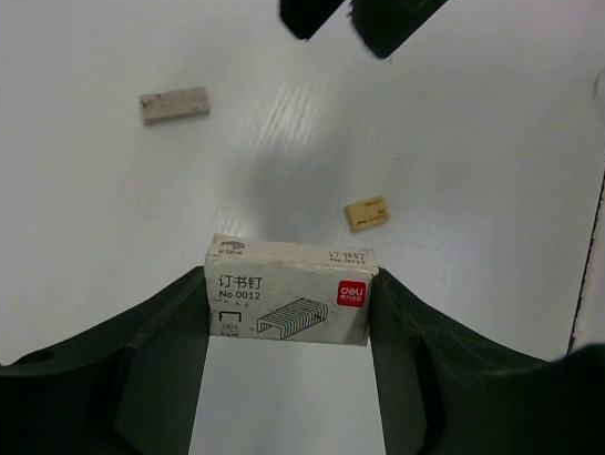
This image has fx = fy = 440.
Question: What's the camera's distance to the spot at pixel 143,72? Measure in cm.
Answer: About 35.8 cm

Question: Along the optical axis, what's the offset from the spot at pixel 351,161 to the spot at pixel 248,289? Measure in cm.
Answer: About -23.9 cm

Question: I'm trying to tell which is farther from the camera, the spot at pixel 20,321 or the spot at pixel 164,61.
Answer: The spot at pixel 164,61

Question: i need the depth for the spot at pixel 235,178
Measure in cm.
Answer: About 35.5 cm

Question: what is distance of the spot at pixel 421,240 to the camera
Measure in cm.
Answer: About 37.1 cm

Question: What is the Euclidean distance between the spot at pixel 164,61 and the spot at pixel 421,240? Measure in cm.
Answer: About 26.4 cm

